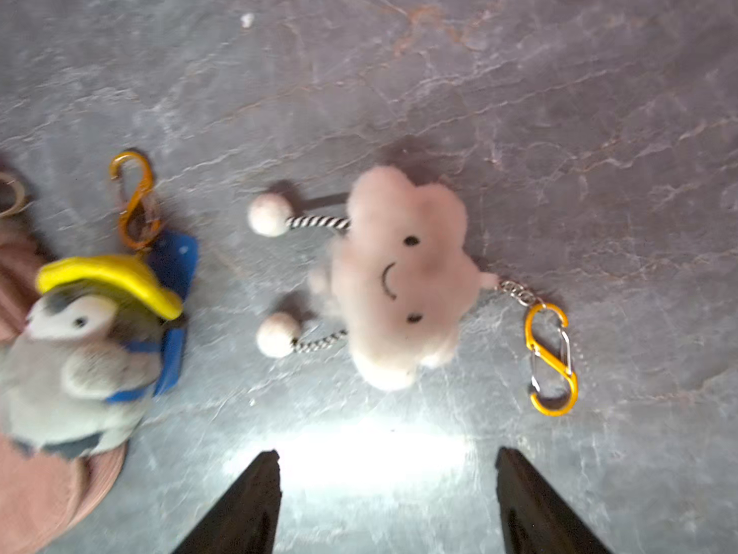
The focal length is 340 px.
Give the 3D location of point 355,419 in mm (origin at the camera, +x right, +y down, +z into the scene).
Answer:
(-7, 75, 191)

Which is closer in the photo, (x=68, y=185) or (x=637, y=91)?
(x=637, y=91)

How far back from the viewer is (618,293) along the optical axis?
169 millimetres

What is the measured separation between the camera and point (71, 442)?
147 mm

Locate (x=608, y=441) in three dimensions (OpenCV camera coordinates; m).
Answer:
(0.126, 0.080, 0.172)

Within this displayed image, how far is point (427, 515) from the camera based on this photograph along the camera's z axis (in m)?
0.19

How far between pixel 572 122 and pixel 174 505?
0.990 feet

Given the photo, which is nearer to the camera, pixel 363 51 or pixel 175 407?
pixel 363 51

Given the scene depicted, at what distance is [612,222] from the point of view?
168 mm

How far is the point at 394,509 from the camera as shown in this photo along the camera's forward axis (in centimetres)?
18.9

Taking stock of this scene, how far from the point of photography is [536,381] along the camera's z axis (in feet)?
0.58

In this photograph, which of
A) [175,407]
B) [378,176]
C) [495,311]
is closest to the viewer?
[378,176]

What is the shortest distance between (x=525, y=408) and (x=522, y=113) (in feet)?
0.47

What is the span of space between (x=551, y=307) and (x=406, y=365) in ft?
0.28

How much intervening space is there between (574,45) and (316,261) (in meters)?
0.17

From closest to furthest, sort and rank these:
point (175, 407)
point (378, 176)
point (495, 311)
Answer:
point (378, 176) < point (495, 311) < point (175, 407)

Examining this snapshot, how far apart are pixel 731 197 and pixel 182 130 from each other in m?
0.29

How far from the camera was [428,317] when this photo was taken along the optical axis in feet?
0.50

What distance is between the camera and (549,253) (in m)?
0.17

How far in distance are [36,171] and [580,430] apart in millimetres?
343

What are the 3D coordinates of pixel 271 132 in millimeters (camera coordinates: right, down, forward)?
(-54, -75, 192)

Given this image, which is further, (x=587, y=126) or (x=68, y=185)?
(x=68, y=185)

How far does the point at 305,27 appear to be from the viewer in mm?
187
